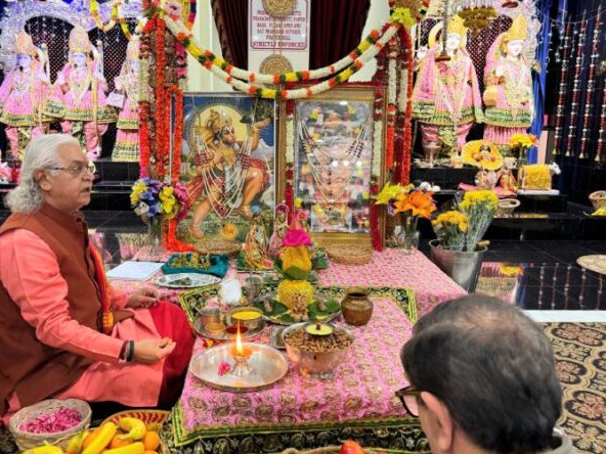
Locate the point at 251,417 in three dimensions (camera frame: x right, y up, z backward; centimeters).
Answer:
(-19, -69, -201)

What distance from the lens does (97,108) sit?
10.2 metres

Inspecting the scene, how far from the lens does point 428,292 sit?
10.5 ft

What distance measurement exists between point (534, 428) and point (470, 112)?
9578 mm

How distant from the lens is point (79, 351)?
215 cm

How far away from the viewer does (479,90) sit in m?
10.1

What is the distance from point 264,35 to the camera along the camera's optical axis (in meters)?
4.58

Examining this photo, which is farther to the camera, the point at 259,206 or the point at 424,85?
the point at 424,85

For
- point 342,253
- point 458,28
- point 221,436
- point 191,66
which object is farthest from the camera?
point 458,28

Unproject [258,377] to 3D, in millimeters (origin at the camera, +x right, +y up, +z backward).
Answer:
(-172, -581, -2136)

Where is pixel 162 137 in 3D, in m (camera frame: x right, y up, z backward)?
(-1.00, 0.64, -3.89)

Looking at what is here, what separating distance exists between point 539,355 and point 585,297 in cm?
485

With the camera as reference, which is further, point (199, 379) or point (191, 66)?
point (191, 66)

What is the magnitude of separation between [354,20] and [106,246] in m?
3.95

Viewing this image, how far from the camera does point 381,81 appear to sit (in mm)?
4031

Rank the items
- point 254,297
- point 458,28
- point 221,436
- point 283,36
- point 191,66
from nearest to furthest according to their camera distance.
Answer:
point 221,436 → point 254,297 → point 283,36 → point 191,66 → point 458,28

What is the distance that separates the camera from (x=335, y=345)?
2157 millimetres

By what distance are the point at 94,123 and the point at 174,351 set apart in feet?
28.6

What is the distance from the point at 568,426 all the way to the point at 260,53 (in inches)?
136

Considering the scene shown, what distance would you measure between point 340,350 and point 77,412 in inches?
43.2

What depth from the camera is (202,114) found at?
391cm

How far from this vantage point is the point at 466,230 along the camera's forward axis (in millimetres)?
3985

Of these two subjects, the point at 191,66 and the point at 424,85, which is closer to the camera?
the point at 191,66
